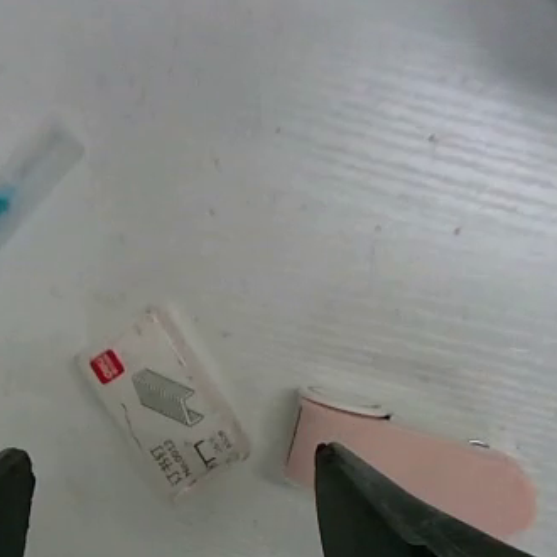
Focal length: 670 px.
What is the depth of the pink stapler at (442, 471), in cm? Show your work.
Physical span: about 6.5 cm
Endpoints: (293, 432), (536, 496)
Span in pixels = sqrt((536 - 293)^2 + (496 - 432)^2) = 251 px
Distance from the camera = focal length * physical span / span in pixels = 670 * 6.5 / 251 = 17.4 cm
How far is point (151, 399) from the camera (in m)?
0.201
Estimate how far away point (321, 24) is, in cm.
19.7
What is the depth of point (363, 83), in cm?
19.7
